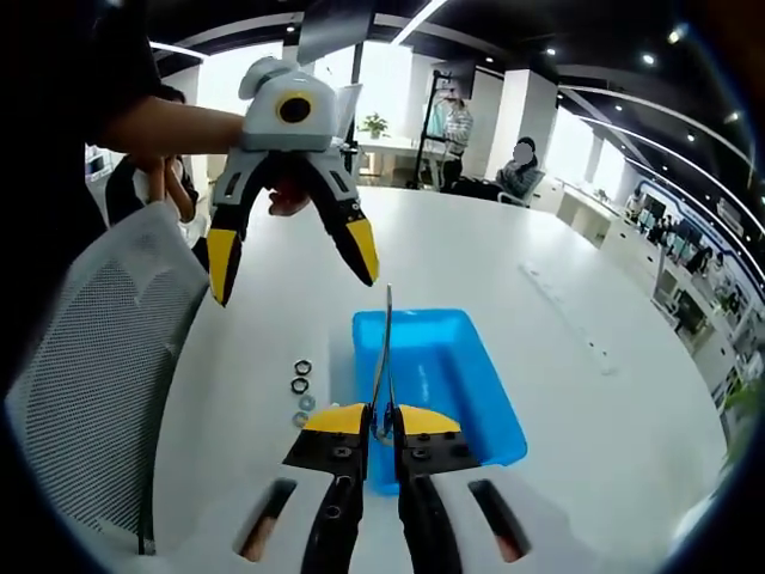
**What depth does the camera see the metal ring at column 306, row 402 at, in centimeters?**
21.3 cm

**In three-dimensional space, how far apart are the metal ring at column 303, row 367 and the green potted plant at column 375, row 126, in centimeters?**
323.0 cm

